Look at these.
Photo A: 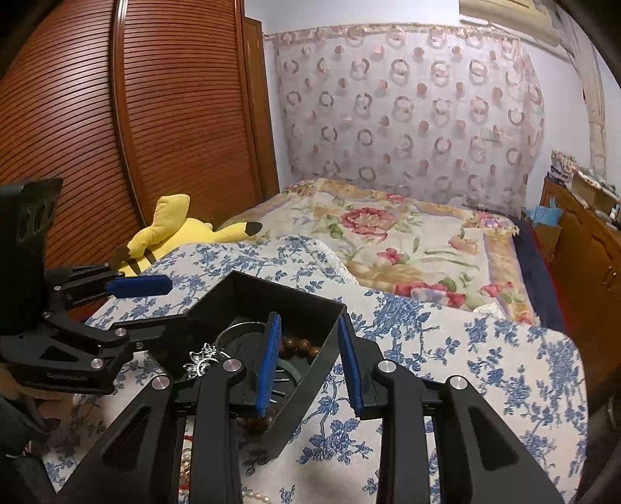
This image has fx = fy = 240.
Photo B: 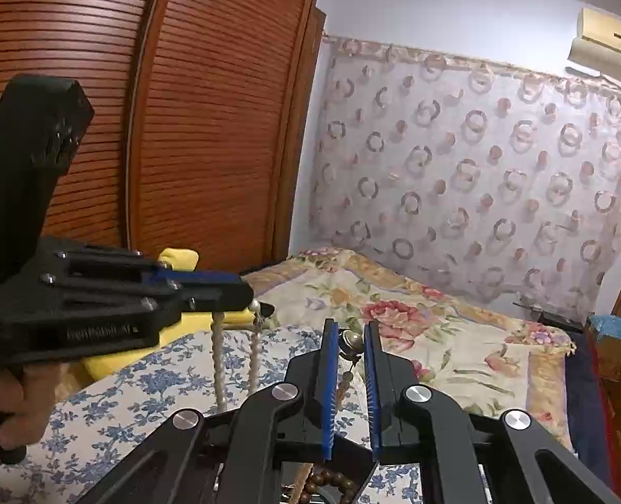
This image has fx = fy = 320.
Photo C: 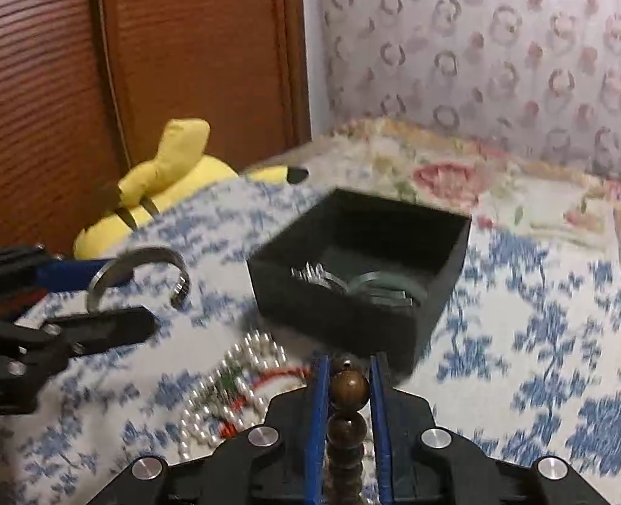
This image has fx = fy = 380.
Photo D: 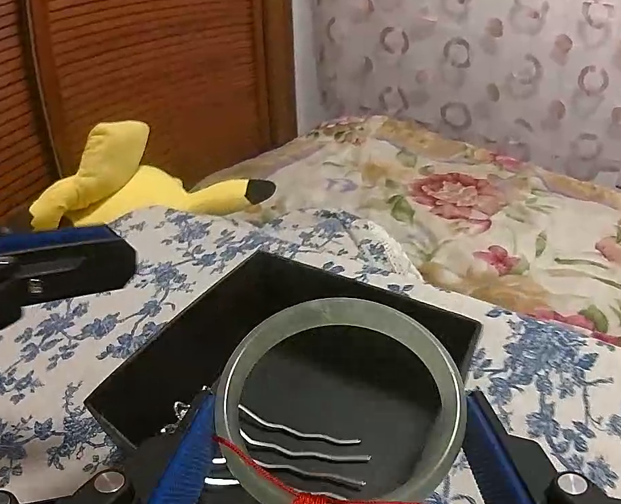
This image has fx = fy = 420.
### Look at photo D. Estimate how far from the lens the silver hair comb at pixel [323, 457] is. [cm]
18.1 centimeters

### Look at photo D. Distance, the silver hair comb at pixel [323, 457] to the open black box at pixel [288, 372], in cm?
5.8 centimeters

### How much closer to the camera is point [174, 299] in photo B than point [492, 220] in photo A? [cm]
81.2 centimeters

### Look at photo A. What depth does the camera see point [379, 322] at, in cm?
23.8 centimeters

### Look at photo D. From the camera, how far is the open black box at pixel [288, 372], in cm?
22.8 centimeters

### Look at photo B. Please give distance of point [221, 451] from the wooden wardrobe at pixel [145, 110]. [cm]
94.1 centimeters

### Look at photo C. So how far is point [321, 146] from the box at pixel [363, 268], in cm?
108.8 centimeters

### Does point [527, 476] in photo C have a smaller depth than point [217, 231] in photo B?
yes

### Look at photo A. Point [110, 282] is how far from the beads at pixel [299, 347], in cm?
17.4 centimeters

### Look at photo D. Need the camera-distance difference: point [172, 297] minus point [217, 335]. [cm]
8.0 centimeters

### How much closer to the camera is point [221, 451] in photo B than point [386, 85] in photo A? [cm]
135.2 centimeters

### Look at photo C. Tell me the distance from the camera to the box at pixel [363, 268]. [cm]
32.9 centimeters

